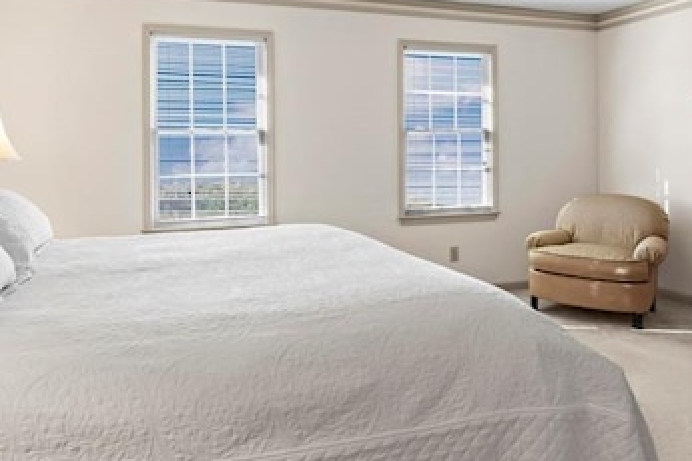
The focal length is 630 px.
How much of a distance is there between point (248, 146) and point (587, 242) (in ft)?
9.15

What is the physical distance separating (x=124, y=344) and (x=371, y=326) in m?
0.65

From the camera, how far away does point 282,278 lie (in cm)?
233

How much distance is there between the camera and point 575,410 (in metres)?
1.83

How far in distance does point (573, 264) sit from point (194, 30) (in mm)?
3209

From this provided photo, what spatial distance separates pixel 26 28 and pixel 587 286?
4216 mm

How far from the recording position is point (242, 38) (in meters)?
4.56

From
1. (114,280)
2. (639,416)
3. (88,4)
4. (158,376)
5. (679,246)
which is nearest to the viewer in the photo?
(158,376)

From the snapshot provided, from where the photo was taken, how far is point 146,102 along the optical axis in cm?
439

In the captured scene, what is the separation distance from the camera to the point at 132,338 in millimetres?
1694

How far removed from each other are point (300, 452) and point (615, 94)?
5010 mm

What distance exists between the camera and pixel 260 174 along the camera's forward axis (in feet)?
15.7

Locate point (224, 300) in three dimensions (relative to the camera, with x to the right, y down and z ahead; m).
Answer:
(-0.38, 0.21, 2.04)

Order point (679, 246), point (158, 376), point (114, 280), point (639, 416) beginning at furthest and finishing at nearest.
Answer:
point (679, 246) → point (114, 280) → point (639, 416) → point (158, 376)

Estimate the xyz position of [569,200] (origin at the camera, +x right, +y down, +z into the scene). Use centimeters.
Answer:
(203, -29, 573)

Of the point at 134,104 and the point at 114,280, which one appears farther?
the point at 134,104

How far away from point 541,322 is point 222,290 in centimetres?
104

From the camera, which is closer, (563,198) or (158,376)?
(158,376)

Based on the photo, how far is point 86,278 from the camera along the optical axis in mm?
2363

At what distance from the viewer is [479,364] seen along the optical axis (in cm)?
180

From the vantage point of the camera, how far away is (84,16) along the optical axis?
416cm

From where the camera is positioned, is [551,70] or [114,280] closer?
[114,280]

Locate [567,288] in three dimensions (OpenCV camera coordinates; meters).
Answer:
(1.61, 0.41, 4.66)
